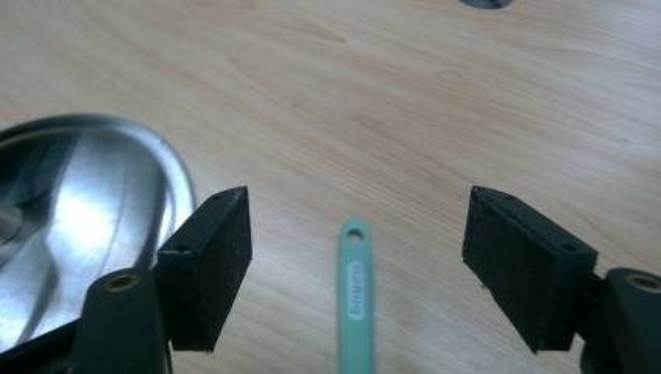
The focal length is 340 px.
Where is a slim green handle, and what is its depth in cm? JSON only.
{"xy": [354, 264], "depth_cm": 15.0}
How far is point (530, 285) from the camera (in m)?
0.073
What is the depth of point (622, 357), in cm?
5.2
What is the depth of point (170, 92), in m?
0.202
